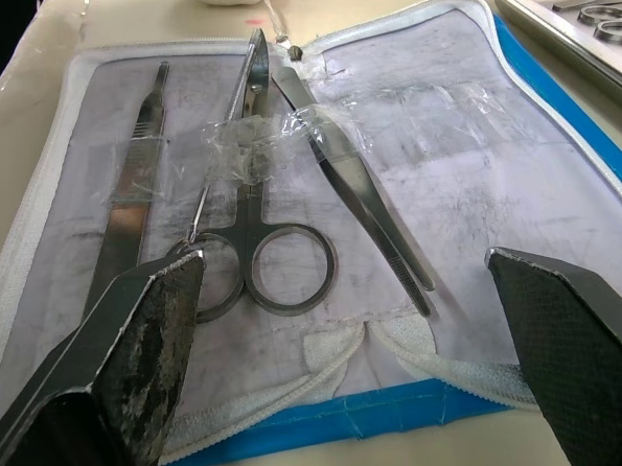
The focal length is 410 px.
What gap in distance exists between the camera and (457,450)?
0.077 m

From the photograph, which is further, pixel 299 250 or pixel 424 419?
pixel 299 250

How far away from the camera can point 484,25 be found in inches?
6.88

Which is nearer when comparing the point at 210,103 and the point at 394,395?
the point at 394,395

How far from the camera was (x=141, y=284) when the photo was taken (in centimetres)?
7.0

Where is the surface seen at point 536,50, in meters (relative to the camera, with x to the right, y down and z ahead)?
(0.105, -0.085, 0.190)

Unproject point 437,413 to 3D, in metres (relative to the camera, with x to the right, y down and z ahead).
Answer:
(0.026, 0.036, 0.082)

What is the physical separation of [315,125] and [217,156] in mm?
33

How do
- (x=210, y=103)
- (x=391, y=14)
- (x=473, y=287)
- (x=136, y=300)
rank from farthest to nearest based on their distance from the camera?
1. (x=391, y=14)
2. (x=210, y=103)
3. (x=473, y=287)
4. (x=136, y=300)

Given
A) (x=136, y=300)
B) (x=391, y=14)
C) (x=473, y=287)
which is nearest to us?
(x=136, y=300)

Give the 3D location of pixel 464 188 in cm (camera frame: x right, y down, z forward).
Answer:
(4.4, -1.3, 11.9)

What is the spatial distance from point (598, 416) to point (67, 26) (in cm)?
28.4

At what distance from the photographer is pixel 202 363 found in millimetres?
89

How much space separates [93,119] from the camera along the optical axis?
0.483ft

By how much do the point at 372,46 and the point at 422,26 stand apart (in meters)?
0.027

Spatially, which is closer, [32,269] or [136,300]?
[136,300]

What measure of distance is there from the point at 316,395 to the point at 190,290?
0.034m

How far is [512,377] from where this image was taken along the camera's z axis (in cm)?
8.4

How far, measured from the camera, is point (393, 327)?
0.090 meters

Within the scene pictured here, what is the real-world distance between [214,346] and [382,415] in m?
0.039

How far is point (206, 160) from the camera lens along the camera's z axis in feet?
0.426

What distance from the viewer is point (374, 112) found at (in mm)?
143
